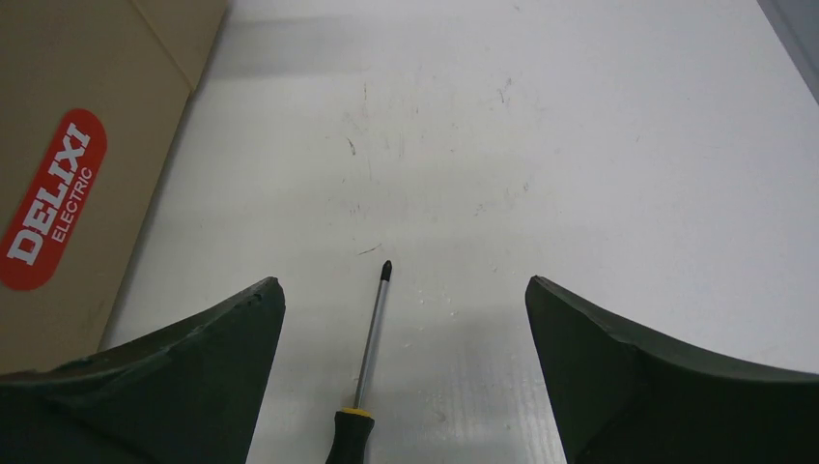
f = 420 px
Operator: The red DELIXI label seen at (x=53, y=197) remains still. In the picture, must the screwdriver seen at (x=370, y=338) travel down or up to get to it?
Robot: up
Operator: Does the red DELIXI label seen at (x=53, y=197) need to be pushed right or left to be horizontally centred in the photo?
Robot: right
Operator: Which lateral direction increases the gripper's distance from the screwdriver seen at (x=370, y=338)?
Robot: right
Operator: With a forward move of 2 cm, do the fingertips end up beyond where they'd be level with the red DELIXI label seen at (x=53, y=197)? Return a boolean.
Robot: false
